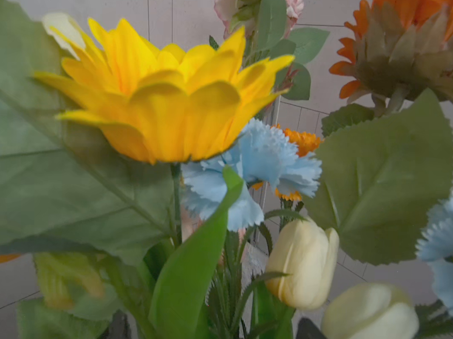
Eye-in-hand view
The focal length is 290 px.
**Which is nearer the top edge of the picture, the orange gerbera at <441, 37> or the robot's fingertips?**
The orange gerbera at <441, 37> is nearer the top of the picture than the robot's fingertips.

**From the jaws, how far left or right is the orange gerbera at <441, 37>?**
10.5 cm right, more or less.

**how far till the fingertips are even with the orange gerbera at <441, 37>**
Something like 8.0 cm.

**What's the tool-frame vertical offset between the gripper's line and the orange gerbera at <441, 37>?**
You need 7.6 cm up.

